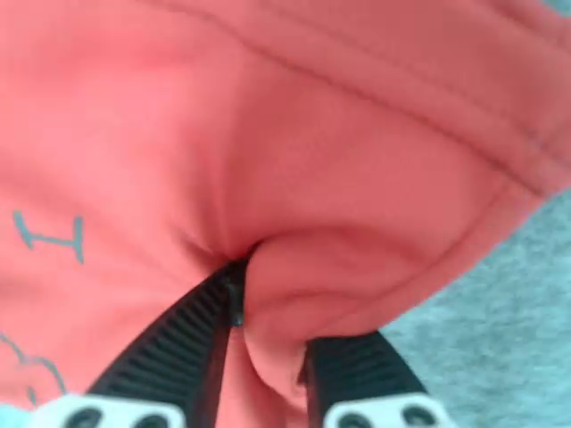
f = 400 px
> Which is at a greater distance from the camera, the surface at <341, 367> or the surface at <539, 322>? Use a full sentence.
From the camera's viewpoint, the farther of the surface at <341, 367> and the surface at <539, 322> is the surface at <539, 322>.
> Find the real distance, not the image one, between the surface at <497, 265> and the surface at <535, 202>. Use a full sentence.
A straight line from the surface at <497, 265> to the surface at <535, 202> would be 23 millimeters long.
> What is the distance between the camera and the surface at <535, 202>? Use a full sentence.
Seen from the camera, the surface at <535, 202> lies at a depth of 101 millimeters.
